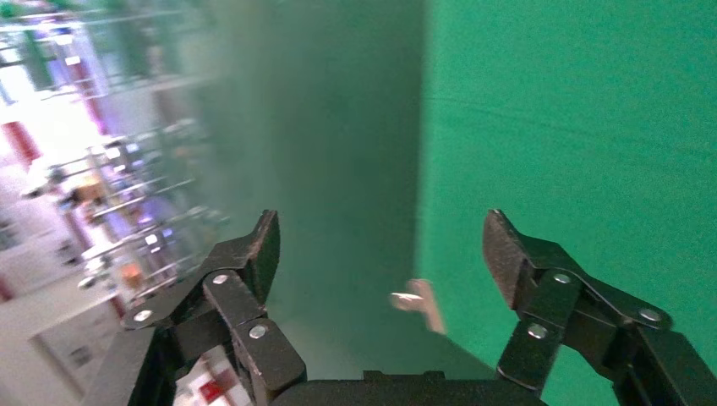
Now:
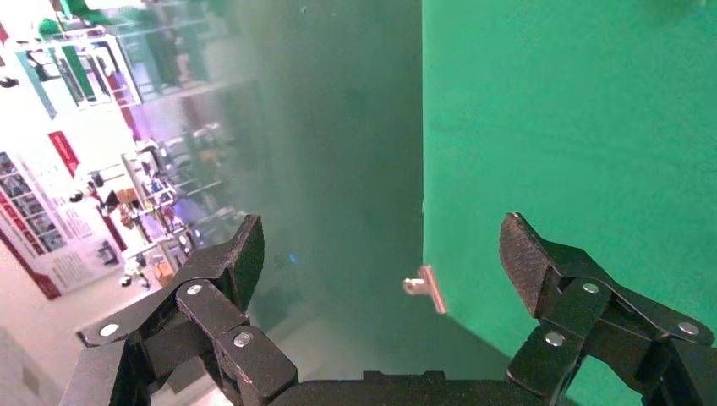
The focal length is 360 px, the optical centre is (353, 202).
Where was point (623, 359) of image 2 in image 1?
on the gripper
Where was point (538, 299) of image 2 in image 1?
on the gripper
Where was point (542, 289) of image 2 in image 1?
on the gripper
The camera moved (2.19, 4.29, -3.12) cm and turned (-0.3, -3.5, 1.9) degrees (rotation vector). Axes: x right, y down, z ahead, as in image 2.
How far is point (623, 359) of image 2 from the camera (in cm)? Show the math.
In image 1: it moves with the camera, so can't triangulate
Estimated depth ≈ 10.0 cm
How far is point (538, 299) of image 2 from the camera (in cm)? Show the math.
In image 1: it moves with the camera, so can't triangulate
Estimated depth ≈ 12.6 cm
